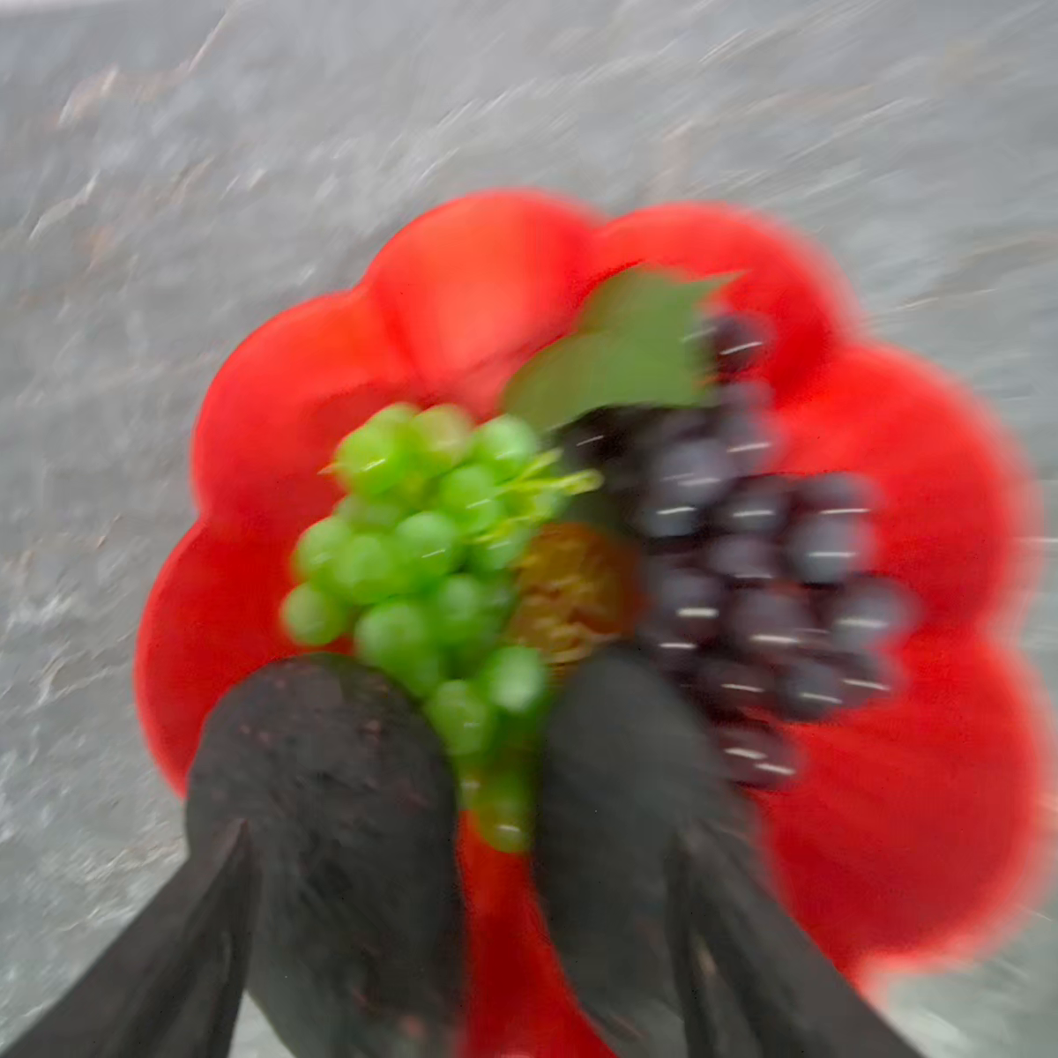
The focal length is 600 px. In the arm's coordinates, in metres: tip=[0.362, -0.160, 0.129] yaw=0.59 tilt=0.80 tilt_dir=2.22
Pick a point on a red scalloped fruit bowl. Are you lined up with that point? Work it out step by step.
Red scalloped fruit bowl: pixel (910, 824)
Where the gripper would land if it went straight down: (449, 826)
Gap right in the picture ≈ 0.126 m
Gap up in the picture ≈ -0.004 m
Picture right, in the arm's axes = (cos(yaw), sin(yaw)) = (cos(0.59), sin(0.59)) = (0.831, 0.556)
Picture up, in the arm's axes = (-sin(yaw), cos(yaw)) = (-0.556, 0.831)
Move = gap right × picture right + gap up × picture up = 0.126 × (0.831, 0.556) + (-0.004) × (-0.556, 0.831) = (0.107, 0.067) m
Goal = tip + move = (0.362, -0.160) + (0.107, 0.067) = (0.469, -0.093) m
Distance to move = √(0.107² + 0.067²) = 0.126 m
Lined up (within 0.02 m)? 0.126 ≥ 0.02, so no
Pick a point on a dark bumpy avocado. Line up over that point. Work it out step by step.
Dark bumpy avocado: pixel (323, 762)
Where the gripper would land if it went straight down: (449, 826)
Gap right in the picture ≈ -0.027 m
Gap up in the picture ≈ 0.013 m
Picture right, in the arm's axes = (cos(yaw), sin(yaw)) = (cos(0.59), sin(0.59)) = (0.831, 0.556)
Picture up, in the arm's axes = (-sin(yaw), cos(yaw)) = (-0.556, 0.831)
Move = gap right × picture right + gap up × picture up = -0.027 × (0.831, 0.556) + 0.013 × (-0.556, 0.831) = (-0.030, -0.004) m
Goal = tip + move = (0.362, -0.160) + (-0.030, -0.004) = (0.332, -0.164) m
Distance to move = √((-0.030)² + (-0.004)²) = 0.030 m
Already lined up (within 0.02 m)? 0.030 ≥ 0.02, so no
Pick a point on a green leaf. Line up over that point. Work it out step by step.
Green leaf: pixel (628, 358)
Where the gripper would land if it went straight down: (449, 826)
Gap right in the picture ≈ 0.052 m
Gap up in the picture ≈ 0.114 m
Picture right, in the arm's axes = (cos(yaw), sin(yaw)) = (cos(0.59), sin(0.59)) = (0.831, 0.556)
Picture up, in the arm's axes = (-sin(yaw), cos(yaw)) = (-0.556, 0.831)
Move = gap right × picture right + gap up × picture up = 0.052 × (0.831, 0.556) + 0.114 × (-0.556, 0.831) = (-0.020, 0.124) m
Goal = tip + move = (0.362, -0.160) + (-0.020, 0.124) = (0.342, -0.036) m
Distance to move = √((-0.020)² + 0.124²) = 0.126 m
Already lined up (within 0.02 m)? 0.126 ≥ 0.02, so no
